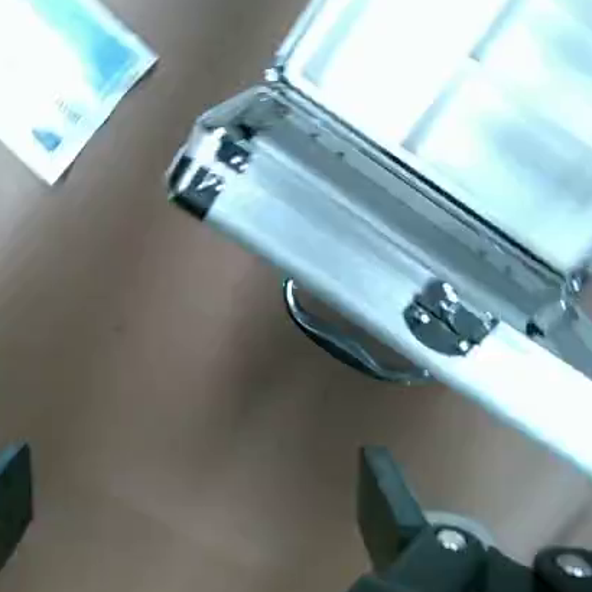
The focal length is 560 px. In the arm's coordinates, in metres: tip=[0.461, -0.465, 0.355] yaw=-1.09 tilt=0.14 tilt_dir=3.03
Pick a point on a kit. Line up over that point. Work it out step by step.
Kit: at (413, 280)
Going straight down, the gripper lands at: (256, 234)
Error right in the picture ≈ 0.073 m
Error up in the picture ≈ 0.030 m (measured in the arm's xy plane; from this camera angle, the point appears below the landing spot)
Picture right, in the arm's axes = (cos(yaw), sin(yaw)) = (cos(-1.09), sin(-1.09)) = (0.462, -0.887)
Picture up, in the arm's axes = (-sin(yaw), cos(yaw)) = (0.887, 0.462)
Move = error right × picture right + error up × picture up = 0.073 × (0.462, -0.887) + 0.030 × (0.887, 0.462) = (0.060, -0.051) m
Goal = tip + move = (0.461, -0.465) + (0.060, -0.051) = (0.521, -0.516) m
Distance to move = √(0.060² + (-0.051)²) = 0.079 m
Lined up before moving (within 0.02 m)? 0.079 ≥ 0.02, so no
